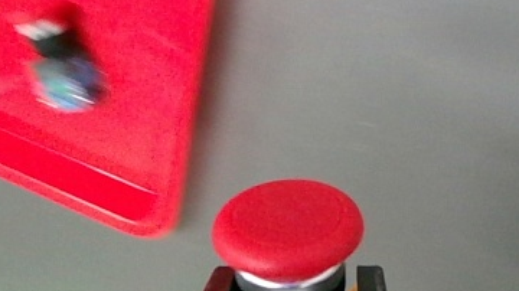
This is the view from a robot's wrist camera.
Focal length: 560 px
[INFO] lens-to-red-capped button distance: 13.8 centimeters
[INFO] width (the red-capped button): 3.8 centimeters
